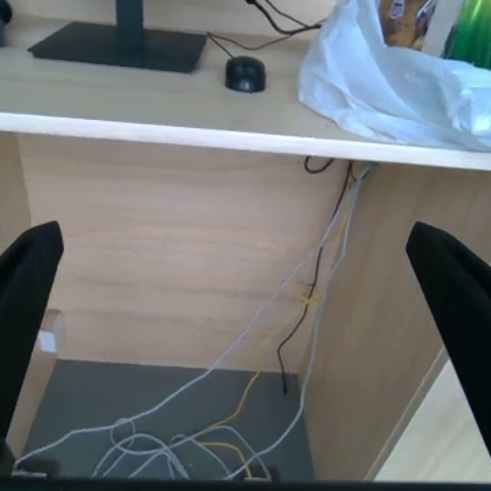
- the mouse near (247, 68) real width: 4.9 centimeters
